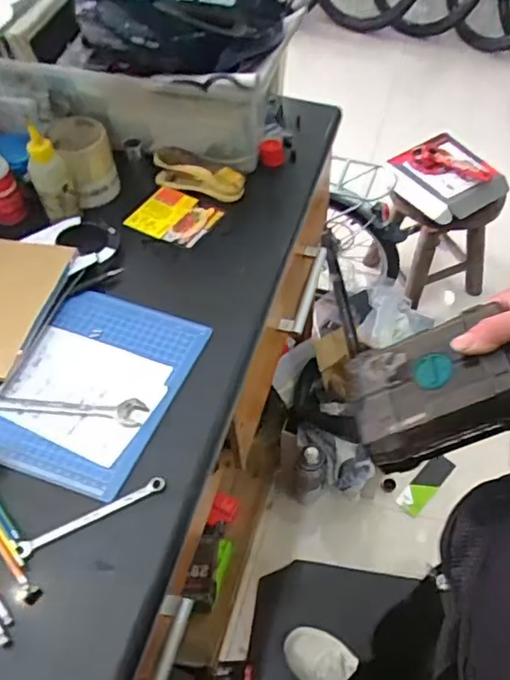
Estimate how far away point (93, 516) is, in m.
0.53
